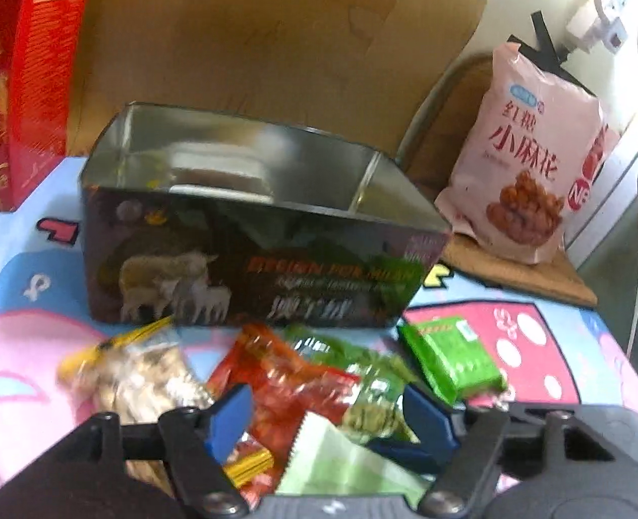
<question>please estimate depth for the spot at (318, 8)
A) 62.6 cm
B) 42.3 cm
C) 19.4 cm
D) 28.6 cm</question>
<answer>D</answer>
<question>depth of the spot at (373, 438)
A) 37.1 cm
B) 78.6 cm
C) 17.5 cm</question>
<answer>C</answer>
<question>Depth of the spot at (237, 285) from the viewer?
A) 7.3 cm
B) 19.0 cm
C) 11.8 cm
D) 4.6 cm</question>
<answer>B</answer>
